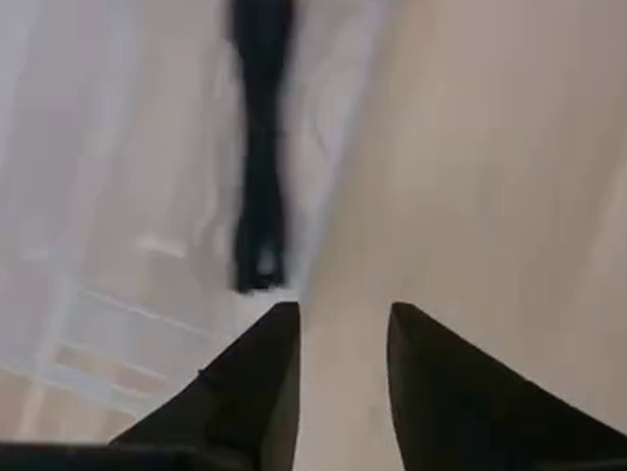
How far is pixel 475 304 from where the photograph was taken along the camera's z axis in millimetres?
269

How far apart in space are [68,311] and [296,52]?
16.8 cm

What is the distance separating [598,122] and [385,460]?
17.8 centimetres

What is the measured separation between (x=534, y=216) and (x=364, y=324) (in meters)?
0.089

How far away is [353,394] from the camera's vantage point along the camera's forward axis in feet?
0.909

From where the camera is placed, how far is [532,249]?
0.870 feet

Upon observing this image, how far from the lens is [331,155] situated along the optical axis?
0.272 metres

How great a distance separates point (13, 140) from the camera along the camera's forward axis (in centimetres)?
29.1

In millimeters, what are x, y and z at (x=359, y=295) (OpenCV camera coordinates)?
(21, 27, 275)

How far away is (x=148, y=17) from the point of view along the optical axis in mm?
280

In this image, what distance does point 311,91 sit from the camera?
0.892ft

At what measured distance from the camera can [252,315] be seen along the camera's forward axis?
0.280 meters

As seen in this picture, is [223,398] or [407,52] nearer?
[223,398]

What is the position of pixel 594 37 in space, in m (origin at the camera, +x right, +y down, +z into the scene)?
(0.120, -0.085, 0.258)

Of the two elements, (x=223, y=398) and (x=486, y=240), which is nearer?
(x=223, y=398)

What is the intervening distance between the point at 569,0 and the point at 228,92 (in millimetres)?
154
